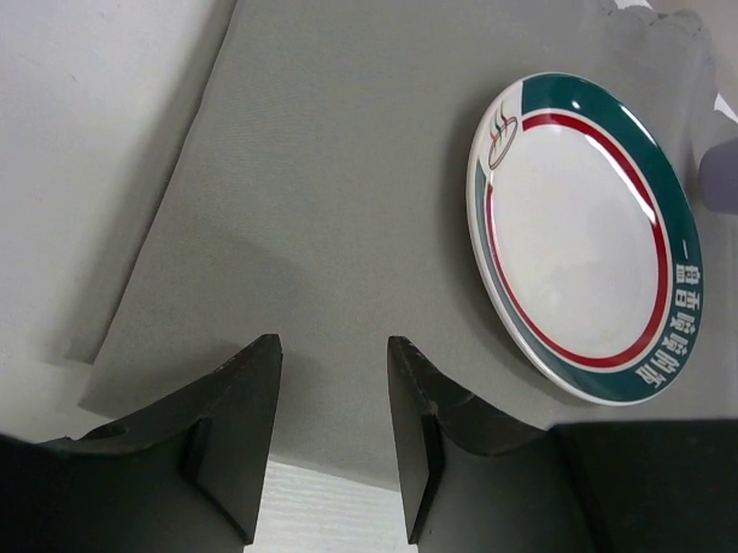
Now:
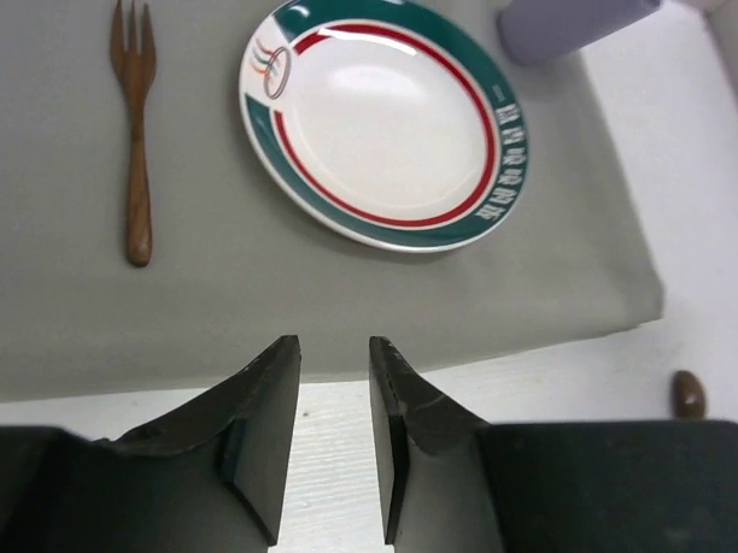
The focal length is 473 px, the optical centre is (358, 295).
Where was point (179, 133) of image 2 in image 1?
[391, 167]
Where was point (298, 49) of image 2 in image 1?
[524, 125]
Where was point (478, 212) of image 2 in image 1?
[637, 370]
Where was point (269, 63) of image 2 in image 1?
[500, 129]
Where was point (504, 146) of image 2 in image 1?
[675, 306]
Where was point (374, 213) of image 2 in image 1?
[542, 330]
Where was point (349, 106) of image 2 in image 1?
[548, 204]
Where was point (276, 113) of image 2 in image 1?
[489, 186]
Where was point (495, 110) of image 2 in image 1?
[675, 263]
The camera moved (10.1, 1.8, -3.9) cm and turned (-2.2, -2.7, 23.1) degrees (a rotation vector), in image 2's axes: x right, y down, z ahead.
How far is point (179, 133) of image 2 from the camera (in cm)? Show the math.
In image 1: (391, 167)
Lens distortion: small
Corrected for the turn = (391, 167) rotated by (2.2, 2.7, -23.1) degrees = (356, 140)
Disparity in x = 356 - 179 = 177 px
Pixels from centre = 356 - 358 = -2 px
Depth = (focal length * move right - pixels from centre * move ahead) / disparity = (473 * 10.1 - (-2) * (-3.9)) / 177 = (4777.3 - 7.8) / 177 = 4769.5 / 177 = 26.9 cm
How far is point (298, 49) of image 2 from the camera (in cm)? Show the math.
In image 1: (524, 125)
Lens distortion: small
Corrected for the turn = (524, 125) rotated by (2.2, 2.7, -23.1) degrees = (465, 44)
Disparity in x = 465 - 298 = 167 px
Pixels from centre = 465 - 358 = 107 px
Depth = (focal length * move right - pixels from centre * move ahead) / disparity = (473 * 10.1 - 107 * (-3.9)) / 167 = (4777.3 - (-417.3)) / 167 = 5194.6 / 167 = 31.1 cm
